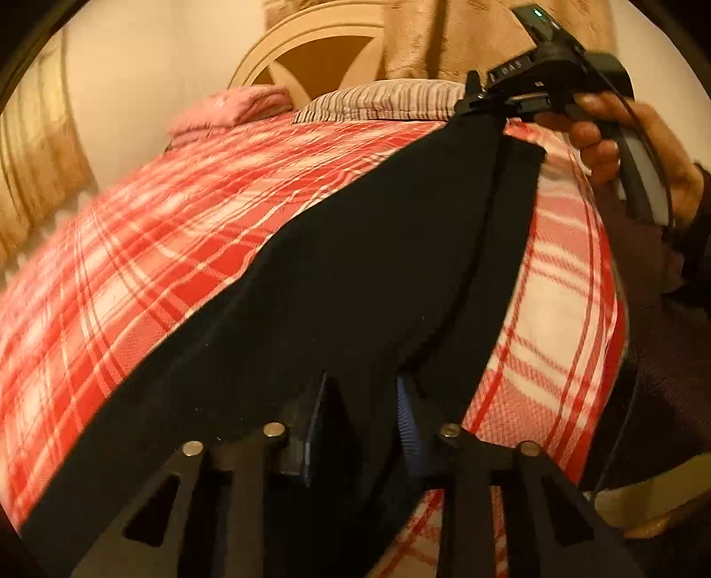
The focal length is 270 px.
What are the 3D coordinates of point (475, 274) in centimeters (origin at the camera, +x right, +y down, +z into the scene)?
(6.4, -1.7, 13.9)

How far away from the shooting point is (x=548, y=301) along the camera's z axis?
125 mm

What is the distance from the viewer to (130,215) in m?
0.352

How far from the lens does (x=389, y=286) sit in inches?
5.53

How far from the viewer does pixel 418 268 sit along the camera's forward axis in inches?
5.68

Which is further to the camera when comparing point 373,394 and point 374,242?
point 374,242

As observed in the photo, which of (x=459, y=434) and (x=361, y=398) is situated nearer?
(x=459, y=434)

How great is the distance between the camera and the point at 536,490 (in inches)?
1.88

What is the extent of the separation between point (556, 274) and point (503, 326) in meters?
0.054

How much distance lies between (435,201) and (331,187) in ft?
0.360

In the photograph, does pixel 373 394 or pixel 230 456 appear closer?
pixel 230 456

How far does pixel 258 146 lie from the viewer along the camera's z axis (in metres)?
0.518

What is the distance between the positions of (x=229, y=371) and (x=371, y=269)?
93 millimetres

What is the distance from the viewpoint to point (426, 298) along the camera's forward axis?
0.133 m

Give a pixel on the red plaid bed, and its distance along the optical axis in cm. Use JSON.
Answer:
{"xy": [155, 248], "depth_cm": 24.5}

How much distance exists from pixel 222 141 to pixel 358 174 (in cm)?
70.9

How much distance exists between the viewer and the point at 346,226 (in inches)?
6.82

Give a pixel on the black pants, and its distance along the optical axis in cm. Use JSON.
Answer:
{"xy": [355, 276], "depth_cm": 14.9}

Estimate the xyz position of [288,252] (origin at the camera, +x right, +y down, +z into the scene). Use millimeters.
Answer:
(-44, -34, 167)
